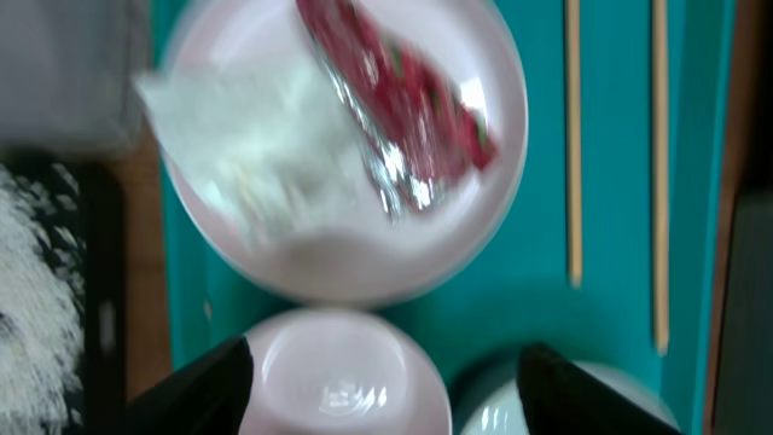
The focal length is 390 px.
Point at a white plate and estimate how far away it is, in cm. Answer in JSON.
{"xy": [371, 264], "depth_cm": 21.9}
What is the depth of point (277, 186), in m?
0.213
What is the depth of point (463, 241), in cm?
21.2
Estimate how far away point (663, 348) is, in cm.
23.7
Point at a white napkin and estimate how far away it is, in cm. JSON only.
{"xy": [259, 134], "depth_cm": 20.4}
